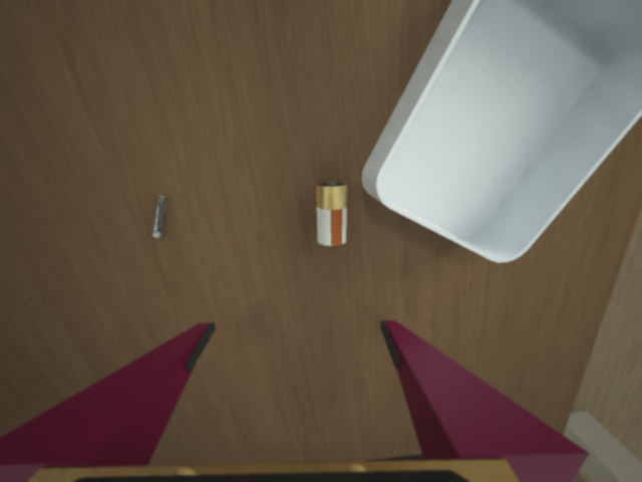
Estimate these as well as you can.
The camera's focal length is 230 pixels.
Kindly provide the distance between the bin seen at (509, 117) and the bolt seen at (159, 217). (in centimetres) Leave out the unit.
30.6

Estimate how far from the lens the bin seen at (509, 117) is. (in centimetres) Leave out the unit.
18.7

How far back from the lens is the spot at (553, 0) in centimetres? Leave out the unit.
16.1

